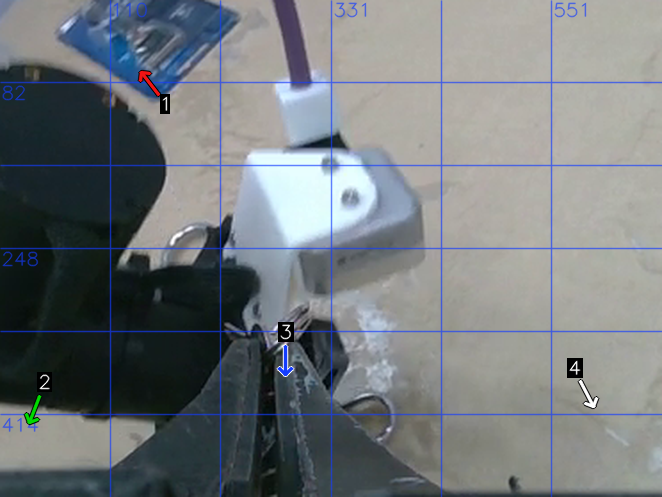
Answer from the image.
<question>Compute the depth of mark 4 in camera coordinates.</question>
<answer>The depth of mark 4 is 33 cm.</answer>
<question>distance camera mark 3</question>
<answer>Mark 3 is at a depth of 12 cm.</answer>
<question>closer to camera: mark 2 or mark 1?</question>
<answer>Between mark 2 and mark 1, the lens is nearest to mark 2.</answer>
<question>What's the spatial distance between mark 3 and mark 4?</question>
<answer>Going straight from mark 3 to mark 4 covers 25 cm.</answer>
